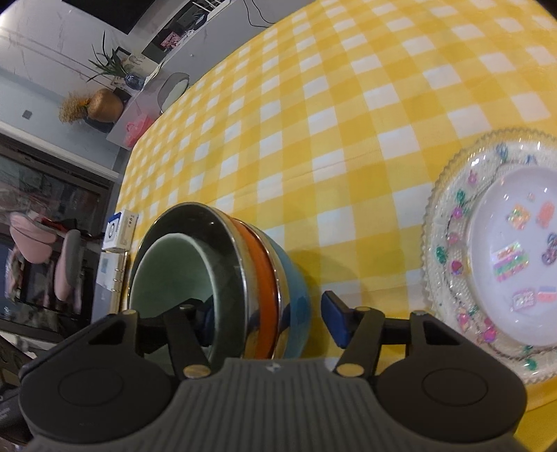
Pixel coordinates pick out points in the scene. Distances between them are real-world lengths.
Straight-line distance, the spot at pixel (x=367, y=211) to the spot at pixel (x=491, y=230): 9.0cm.
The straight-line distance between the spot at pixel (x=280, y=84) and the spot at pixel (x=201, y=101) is 20.1cm.
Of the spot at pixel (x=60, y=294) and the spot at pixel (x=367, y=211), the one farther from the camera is the spot at pixel (x=60, y=294).
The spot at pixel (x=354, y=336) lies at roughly 7.5cm from the camera.
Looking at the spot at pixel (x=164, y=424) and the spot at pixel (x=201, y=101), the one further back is the spot at pixel (x=201, y=101).
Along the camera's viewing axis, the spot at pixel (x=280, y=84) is 28.7cm out.
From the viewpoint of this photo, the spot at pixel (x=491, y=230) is 10.6cm away.
